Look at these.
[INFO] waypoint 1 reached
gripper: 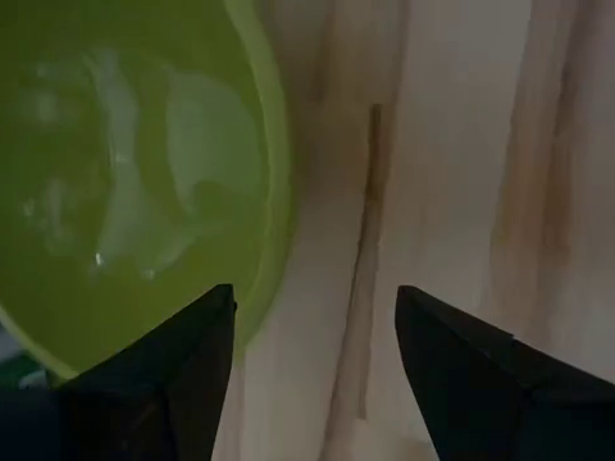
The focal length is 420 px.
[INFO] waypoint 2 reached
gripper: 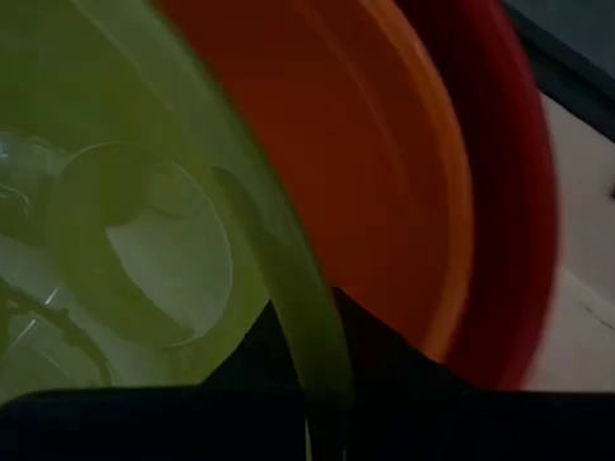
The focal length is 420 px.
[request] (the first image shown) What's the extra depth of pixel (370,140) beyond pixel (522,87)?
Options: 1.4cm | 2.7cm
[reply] 2.7cm
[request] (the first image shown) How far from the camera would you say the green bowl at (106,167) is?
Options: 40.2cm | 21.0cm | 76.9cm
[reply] 21.0cm
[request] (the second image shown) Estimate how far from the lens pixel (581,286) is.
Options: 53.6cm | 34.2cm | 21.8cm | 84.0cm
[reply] 21.8cm
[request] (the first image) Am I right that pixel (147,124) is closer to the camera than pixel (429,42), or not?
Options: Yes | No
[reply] No
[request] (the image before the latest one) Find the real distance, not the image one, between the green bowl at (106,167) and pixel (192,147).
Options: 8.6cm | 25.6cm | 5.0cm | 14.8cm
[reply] 5.0cm
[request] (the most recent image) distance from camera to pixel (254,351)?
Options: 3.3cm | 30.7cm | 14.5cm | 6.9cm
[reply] 6.9cm
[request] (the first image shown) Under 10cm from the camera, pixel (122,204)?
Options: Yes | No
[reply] No
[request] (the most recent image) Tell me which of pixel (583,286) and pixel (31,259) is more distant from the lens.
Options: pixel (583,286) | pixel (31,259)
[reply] pixel (583,286)
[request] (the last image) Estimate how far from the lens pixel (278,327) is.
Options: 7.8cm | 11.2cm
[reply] 7.8cm
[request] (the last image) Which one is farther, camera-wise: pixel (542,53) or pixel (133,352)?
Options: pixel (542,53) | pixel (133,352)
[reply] pixel (542,53)
